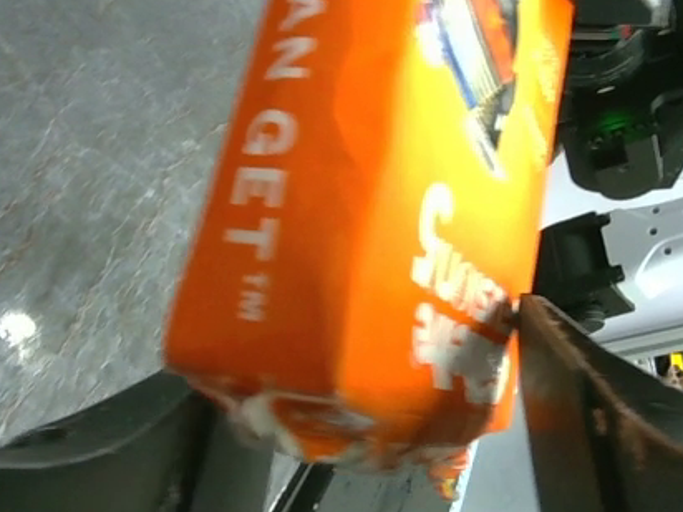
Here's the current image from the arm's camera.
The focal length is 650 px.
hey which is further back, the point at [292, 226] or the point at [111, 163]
The point at [111, 163]
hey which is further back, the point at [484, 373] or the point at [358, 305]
The point at [484, 373]
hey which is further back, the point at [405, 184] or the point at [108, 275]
The point at [108, 275]
